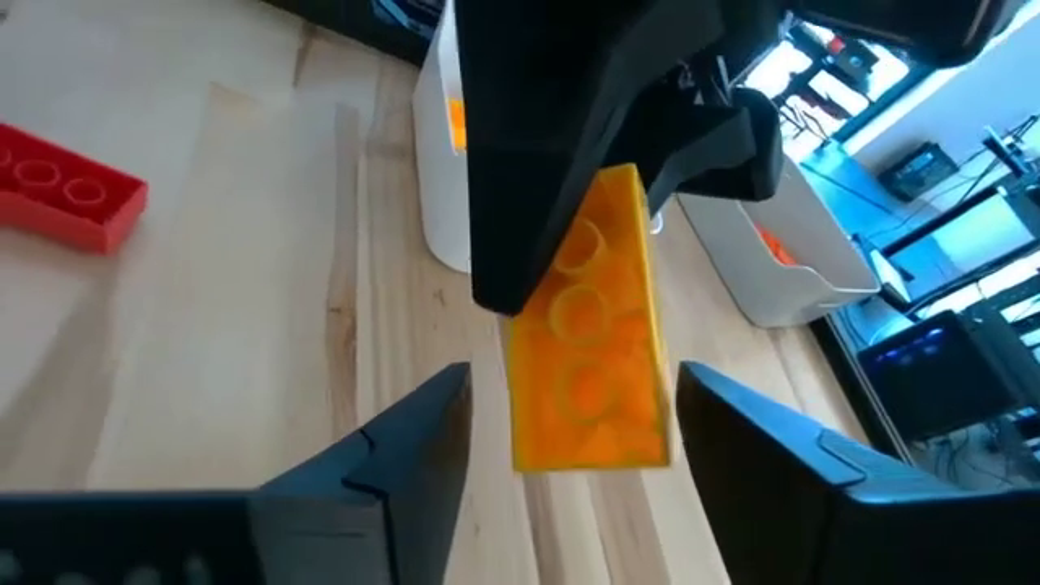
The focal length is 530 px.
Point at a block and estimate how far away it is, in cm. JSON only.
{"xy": [589, 325], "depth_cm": 10.3}
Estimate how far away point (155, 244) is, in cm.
23.7
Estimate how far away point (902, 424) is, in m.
2.458
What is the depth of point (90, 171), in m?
0.216
